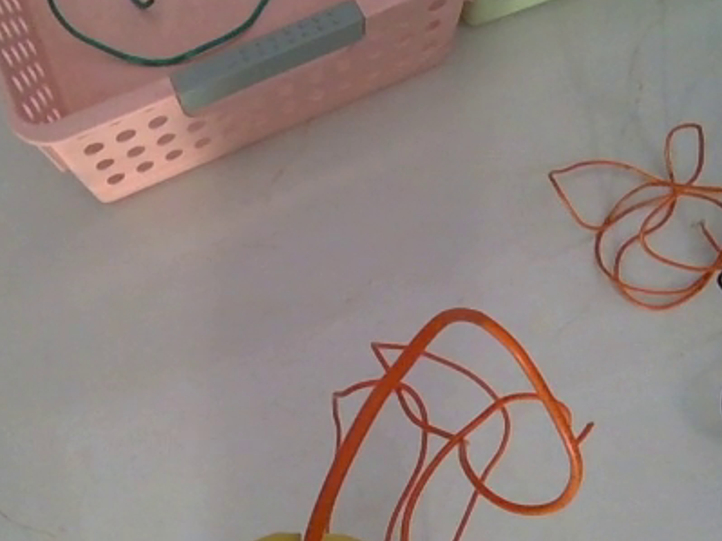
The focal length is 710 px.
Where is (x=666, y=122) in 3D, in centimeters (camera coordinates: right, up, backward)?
(14.7, 7.1, -36.0)

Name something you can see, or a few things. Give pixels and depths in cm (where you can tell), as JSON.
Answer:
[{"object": "pink basket", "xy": [107, 154], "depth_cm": 30.3}, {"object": "dark green cable", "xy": [172, 60]}]

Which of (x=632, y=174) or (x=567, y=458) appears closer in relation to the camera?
(x=567, y=458)

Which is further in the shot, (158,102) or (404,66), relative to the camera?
(404,66)

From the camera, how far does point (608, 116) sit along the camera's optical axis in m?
0.362

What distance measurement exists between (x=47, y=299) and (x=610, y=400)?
0.863 feet

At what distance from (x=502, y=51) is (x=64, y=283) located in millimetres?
248

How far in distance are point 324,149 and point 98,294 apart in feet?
0.431

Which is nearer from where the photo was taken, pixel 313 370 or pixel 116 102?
pixel 116 102

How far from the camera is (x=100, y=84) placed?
36.5cm

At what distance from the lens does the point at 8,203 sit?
349mm

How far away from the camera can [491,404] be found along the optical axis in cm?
31.5

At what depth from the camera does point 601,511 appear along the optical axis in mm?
300

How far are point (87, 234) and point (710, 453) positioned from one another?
29.9 centimetres

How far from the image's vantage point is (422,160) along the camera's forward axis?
0.355 meters

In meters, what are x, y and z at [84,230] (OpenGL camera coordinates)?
(-0.138, 0.020, -0.344)

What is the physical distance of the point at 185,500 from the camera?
301 millimetres

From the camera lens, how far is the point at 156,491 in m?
0.302
